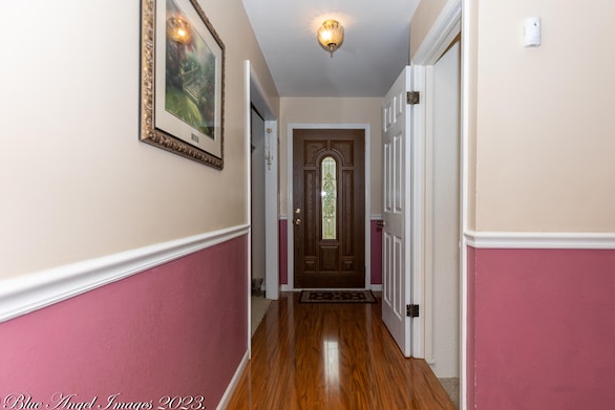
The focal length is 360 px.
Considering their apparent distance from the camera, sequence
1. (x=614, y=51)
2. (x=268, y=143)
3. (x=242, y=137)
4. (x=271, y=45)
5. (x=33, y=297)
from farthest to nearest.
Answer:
(x=268, y=143), (x=271, y=45), (x=242, y=137), (x=614, y=51), (x=33, y=297)

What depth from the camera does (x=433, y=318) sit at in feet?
7.88

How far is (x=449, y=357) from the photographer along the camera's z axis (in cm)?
239

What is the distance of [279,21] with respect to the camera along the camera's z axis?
2490 millimetres

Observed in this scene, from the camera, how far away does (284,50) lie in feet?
9.79

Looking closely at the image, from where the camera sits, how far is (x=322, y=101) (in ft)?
14.1

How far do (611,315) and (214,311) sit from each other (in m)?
1.60

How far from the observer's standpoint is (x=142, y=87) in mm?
993

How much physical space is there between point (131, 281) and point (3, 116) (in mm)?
520

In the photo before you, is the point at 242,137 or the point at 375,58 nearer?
the point at 242,137

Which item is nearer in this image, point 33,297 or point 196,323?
point 33,297

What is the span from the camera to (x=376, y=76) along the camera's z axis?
11.6ft

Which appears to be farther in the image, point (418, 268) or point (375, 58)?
point (375, 58)

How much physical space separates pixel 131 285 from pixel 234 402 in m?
1.24

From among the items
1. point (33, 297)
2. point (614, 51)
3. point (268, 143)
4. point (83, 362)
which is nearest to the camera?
point (33, 297)

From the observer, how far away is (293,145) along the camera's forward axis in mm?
4264

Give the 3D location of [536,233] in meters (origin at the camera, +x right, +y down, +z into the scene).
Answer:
(0.87, 0.11, 1.38)

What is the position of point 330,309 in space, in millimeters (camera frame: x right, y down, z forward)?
(219, 1016, 3528)

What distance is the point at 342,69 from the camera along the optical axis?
3394mm

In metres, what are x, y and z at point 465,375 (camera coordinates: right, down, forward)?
(0.65, 0.71, 1.51)

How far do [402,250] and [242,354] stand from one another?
4.09ft

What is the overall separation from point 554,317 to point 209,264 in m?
1.40

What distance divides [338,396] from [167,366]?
1.12 m
